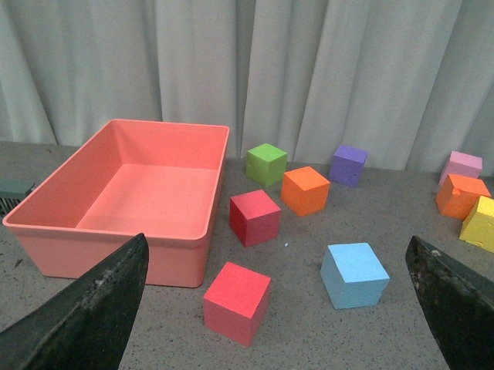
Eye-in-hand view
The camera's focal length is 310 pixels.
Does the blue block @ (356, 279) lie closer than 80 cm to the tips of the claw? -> yes
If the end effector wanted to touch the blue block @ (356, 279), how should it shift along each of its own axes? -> right by 12.5 cm, down by 21.7 cm, forward by 19.1 cm
